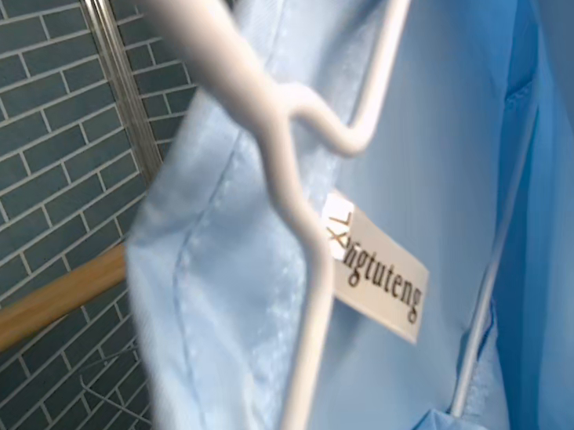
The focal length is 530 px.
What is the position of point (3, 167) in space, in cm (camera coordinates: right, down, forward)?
(-42.1, -6.7, 74.7)

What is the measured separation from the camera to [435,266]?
0.489 ft

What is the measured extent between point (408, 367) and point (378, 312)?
2.8cm

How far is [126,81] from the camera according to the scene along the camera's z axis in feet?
3.063

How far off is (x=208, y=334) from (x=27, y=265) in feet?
2.663

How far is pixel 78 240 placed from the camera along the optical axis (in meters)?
0.882

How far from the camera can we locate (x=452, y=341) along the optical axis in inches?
6.40

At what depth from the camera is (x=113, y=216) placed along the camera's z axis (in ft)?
3.150

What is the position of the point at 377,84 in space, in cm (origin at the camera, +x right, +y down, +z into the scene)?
(1.4, -2.0, 8.4)

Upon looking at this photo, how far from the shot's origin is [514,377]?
0.183 m

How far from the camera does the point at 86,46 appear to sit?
0.906 meters

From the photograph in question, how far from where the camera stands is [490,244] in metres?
0.168

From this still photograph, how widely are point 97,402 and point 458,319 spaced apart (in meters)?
0.883

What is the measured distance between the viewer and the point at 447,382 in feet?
0.535

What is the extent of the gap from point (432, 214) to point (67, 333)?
83.5cm

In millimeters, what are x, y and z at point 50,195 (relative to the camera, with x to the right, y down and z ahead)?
(-386, -30, 826)
